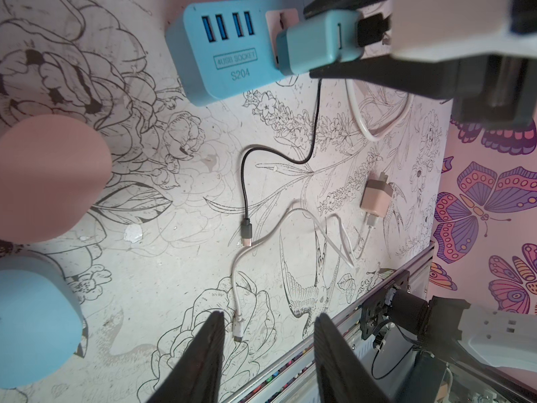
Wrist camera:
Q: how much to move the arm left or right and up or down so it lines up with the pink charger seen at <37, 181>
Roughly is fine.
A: 11 cm to the left / 5 cm up
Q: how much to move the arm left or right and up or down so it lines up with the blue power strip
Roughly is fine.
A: 3 cm to the left / 11 cm up
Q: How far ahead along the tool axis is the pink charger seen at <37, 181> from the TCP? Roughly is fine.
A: 3 cm
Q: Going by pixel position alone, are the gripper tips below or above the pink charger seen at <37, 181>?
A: below
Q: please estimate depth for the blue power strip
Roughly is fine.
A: 14 cm
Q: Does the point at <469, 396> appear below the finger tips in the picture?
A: yes
